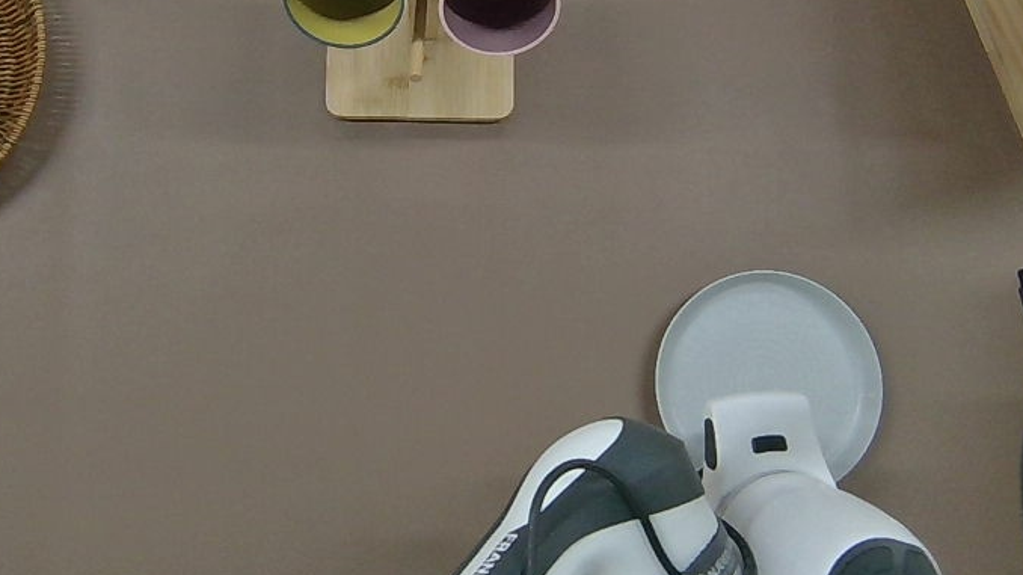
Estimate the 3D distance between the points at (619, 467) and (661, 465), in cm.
2.2
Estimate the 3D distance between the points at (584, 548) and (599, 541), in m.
0.009
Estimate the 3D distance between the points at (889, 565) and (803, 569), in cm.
3.9
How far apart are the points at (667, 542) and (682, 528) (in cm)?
1.2
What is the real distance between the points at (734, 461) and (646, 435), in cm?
12.0
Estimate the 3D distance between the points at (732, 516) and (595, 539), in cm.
13.8
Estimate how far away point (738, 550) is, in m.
0.590
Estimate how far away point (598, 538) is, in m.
0.513
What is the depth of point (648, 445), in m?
0.540
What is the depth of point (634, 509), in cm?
52.0
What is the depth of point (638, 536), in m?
0.519
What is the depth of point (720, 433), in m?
0.648
